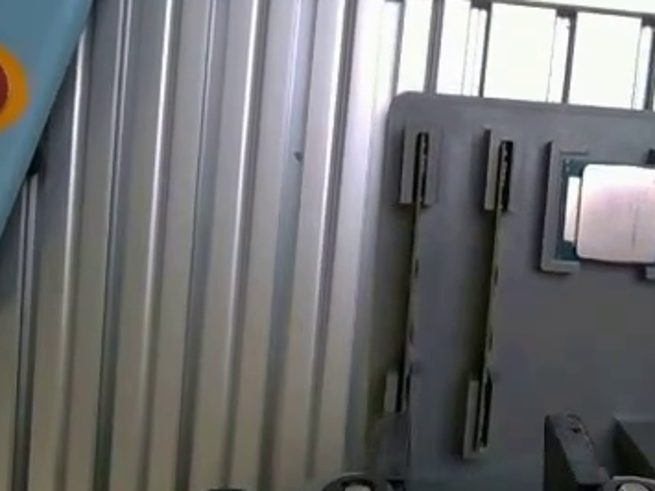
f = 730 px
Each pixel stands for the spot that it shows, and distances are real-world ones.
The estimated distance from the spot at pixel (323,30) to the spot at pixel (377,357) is 6.1 inches.
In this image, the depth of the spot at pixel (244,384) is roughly 14.1 inches.
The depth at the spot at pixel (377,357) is 13.7 inches.
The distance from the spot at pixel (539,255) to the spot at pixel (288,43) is 6.0 inches.
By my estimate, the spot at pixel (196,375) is 14.2 inches from the camera.
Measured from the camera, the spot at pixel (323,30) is 13.3 inches away.
